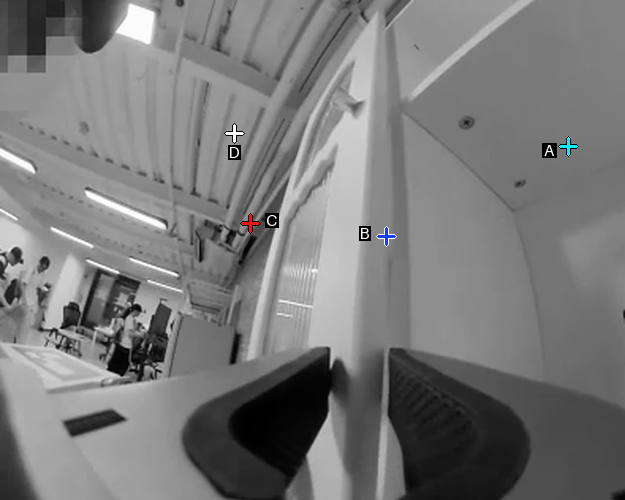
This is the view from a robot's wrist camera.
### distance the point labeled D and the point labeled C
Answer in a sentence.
Taking depth into account, the point labeled D and the point labeled C are 0.87 m apart.

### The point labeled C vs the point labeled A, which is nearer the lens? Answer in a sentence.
Out of the point labeled C and the point labeled A, closest to the camera is the point labeled A.

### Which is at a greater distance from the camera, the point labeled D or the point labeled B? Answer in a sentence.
Between the point labeled B and the point labeled D, the one that lies farther from the camera is the point labeled D.

